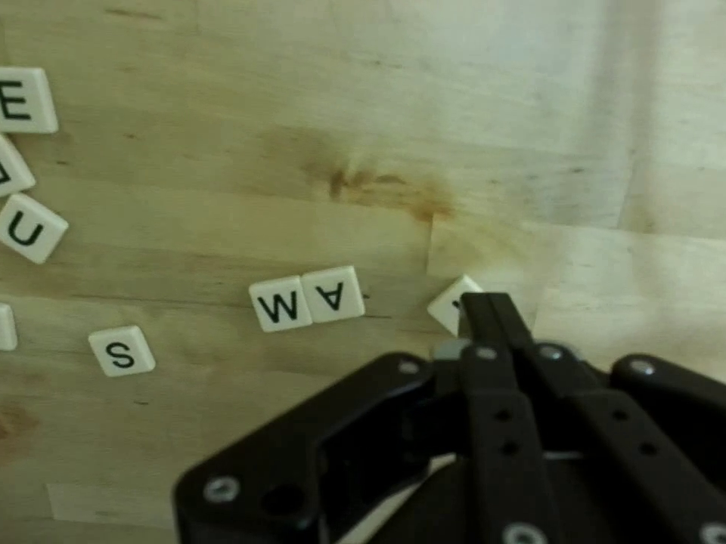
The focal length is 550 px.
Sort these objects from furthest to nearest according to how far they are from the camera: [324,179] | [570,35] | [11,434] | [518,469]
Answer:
[11,434] > [324,179] > [570,35] > [518,469]

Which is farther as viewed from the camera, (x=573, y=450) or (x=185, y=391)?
(x=185, y=391)

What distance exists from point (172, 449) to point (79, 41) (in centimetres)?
15.7

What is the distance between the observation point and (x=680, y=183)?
6.81 inches

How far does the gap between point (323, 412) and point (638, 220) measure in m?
0.130

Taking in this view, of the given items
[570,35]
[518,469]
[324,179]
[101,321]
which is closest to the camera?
[518,469]

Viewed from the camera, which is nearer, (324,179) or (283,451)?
(283,451)

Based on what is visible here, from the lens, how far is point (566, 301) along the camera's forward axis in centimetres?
19.4

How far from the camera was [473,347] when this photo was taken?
12.8cm

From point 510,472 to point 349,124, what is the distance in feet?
0.393

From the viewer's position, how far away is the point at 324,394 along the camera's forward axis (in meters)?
0.111

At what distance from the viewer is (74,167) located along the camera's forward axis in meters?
0.181

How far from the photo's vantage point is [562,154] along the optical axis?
171mm

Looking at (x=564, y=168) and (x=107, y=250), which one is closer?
(x=564, y=168)

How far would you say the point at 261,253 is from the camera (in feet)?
0.628

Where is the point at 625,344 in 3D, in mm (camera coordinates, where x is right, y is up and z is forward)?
(97, -27, 201)

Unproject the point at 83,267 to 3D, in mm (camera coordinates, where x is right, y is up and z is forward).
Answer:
(-97, 2, 197)

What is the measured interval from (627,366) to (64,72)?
6.81 inches

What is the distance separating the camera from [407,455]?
0.403 feet

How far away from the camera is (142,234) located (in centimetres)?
19.1

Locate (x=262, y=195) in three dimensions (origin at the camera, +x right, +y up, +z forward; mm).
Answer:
(-33, 25, 182)

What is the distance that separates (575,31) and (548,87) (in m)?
0.016

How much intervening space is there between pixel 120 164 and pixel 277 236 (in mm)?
54
